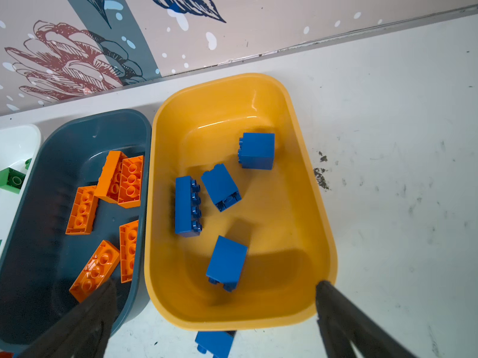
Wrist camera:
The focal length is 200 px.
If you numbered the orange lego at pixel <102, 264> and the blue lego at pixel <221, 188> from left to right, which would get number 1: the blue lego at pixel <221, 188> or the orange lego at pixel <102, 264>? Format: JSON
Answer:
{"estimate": "the orange lego"}
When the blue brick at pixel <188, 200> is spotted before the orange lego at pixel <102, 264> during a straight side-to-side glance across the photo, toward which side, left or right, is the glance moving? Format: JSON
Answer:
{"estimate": "left"}
